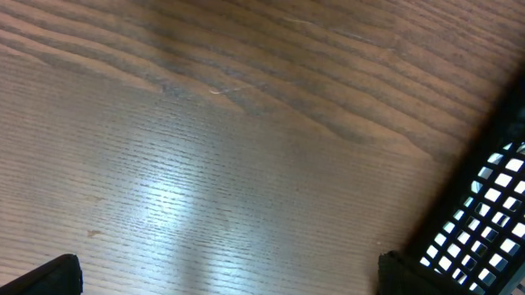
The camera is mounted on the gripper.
fingertips → the black basket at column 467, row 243: 210 mm
